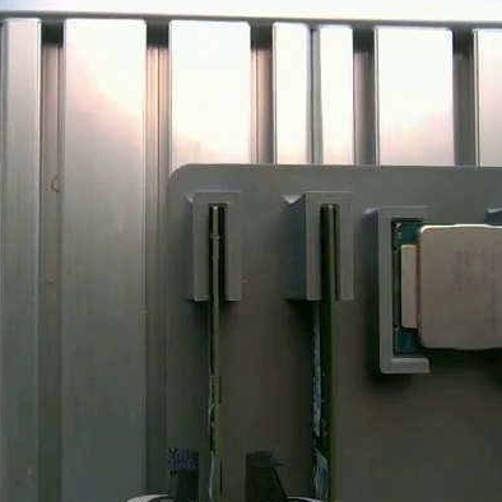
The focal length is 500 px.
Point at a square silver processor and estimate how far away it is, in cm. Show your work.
Location: (472, 280)
Edge pixels: (472, 224), (472, 349)
Size in pixels = 349 - 224 = 125 px
Actual size: about 4.3 cm
Distance = focal length * actual size / size in pixels = 500 * 4.3 / 125 = 17.2 cm
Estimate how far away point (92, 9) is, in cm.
18.9
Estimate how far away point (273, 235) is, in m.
0.18
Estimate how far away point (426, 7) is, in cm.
19.5
